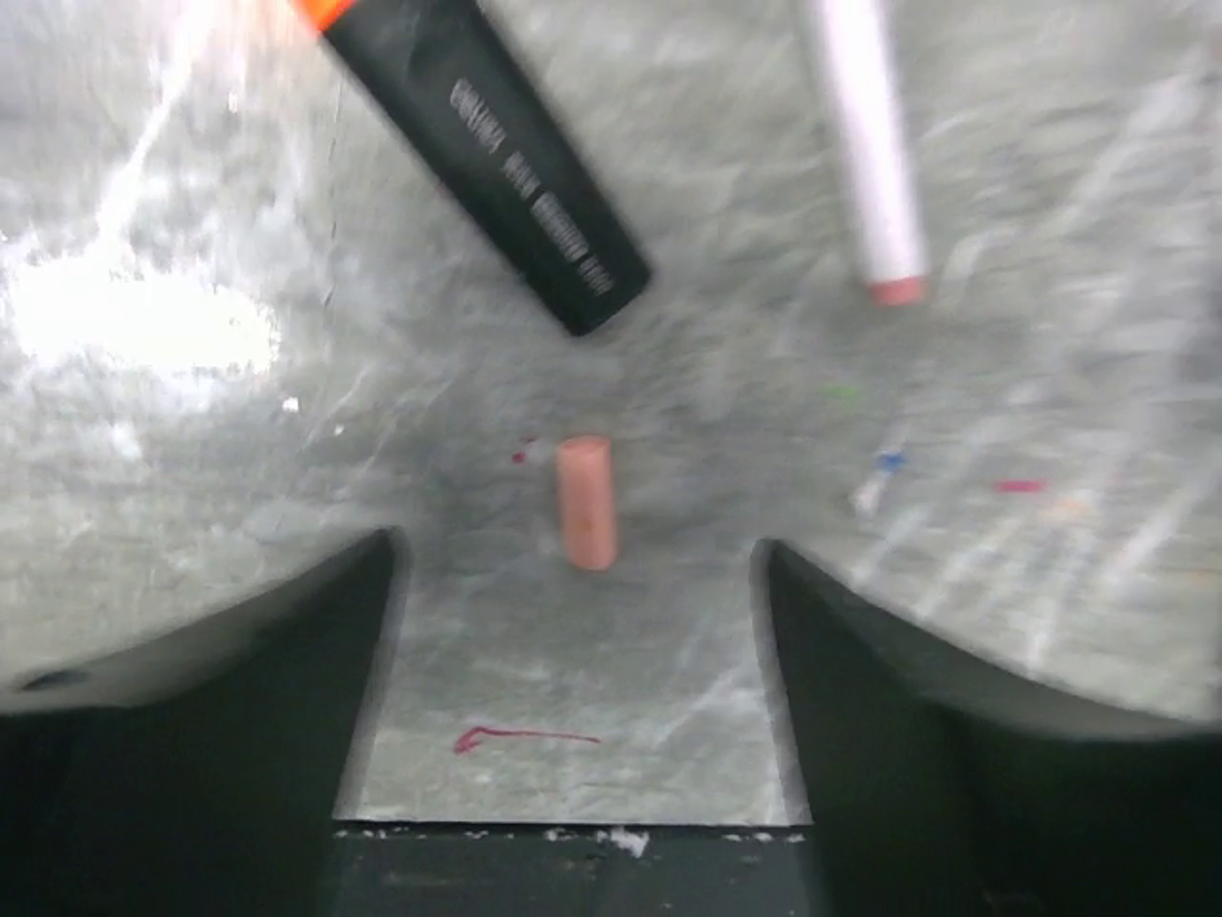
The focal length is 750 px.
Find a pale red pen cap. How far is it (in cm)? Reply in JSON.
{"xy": [587, 501], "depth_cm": 17.6}
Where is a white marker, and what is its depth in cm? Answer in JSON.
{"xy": [867, 155], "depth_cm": 16.2}
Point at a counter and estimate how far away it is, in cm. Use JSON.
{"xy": [1070, 478], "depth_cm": 21.9}
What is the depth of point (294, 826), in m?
0.112
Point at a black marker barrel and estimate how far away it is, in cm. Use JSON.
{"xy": [501, 174], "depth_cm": 14.1}
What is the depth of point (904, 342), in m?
0.190
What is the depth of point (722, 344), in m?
0.179
